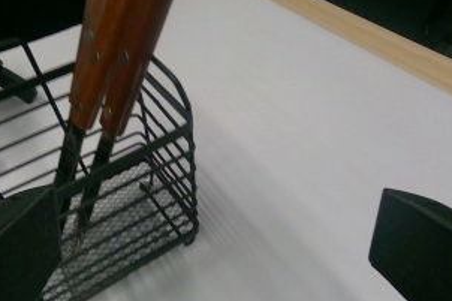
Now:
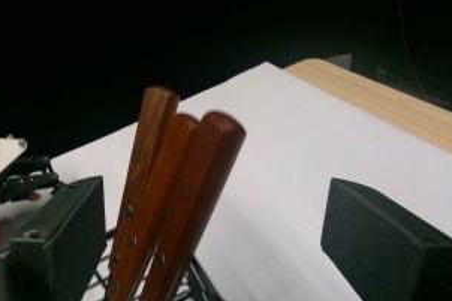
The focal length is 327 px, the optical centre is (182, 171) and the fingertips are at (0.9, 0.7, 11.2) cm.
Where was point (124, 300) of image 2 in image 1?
[87, 121]
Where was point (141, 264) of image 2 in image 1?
[103, 78]
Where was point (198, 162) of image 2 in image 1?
out of view
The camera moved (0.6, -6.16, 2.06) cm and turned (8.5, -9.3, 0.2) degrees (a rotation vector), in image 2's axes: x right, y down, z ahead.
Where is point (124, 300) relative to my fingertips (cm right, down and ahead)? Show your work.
Same point in image 1: (87, 121)
Lens distortion: small
With the camera's turn undone = (87, 121) rotated by (-8.5, 9.3, -0.2) degrees = (143, 171)
Disparity in y = 171 - 300 = -129 px
Pixels from centre = 171 - 171 = 0 px
Depth = (focal length * move down - pixels from centre * move ahead) / disparity = (327 * (-6.16) - 0 * 2.06) / (-129) = (-2014.32 - 0) / (-129) = -2014.32 / (-129) = 15.6 cm
Right of the camera = (x - centre x) * depth / focal length = (124 - 182) * 15.6 / 327 = -2.8 cm
Down from the camera = (y - centre y) * depth / focal length = (300 - 171) * 15.6 / 327 = 6.2 cm
Offset = (right, down, depth) - fingertips = (-2.8, 6.2, 15.6) - (0.9, 0.7, 11.2) = (-3.7, 5.5, 4.4) cm
Would the fingertips close on that exact spot? no
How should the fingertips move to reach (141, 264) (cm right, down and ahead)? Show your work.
Same point in image 1: (103, 78)
Lens distortion: small
With the camera's turn undone = (103, 78) rotated by (-8.5, 9.3, -0.2) degrees = (159, 131)
Disparity in y = 131 - 264 = -133 px
Pixels from centre = 131 - 171 = -40 px
Depth = (focal length * move down - pixels from centre * move ahead) / disparity = (327 * (-6.16) - (-40) * 2.06) / (-133) = (-2014.32 - (-82.4)) / (-133) = -1931.92 / (-133) = 14.5 cm
Right of the camera = (x - centre x) * depth / focal length = (141 - 182) * 14.5 / 327 = -1.8 cm
Down from the camera = (y - centre y) * depth / focal length = (264 - 171) * 14.5 / 327 = 4.1 cm
Offset = (right, down, depth) - fingertips = (-1.8, 4.1, 14.5) - (0.9, 0.7, 11.2) = (-2.7, 3.4, 3.3) cm
Would the fingertips close on that exact spot? no
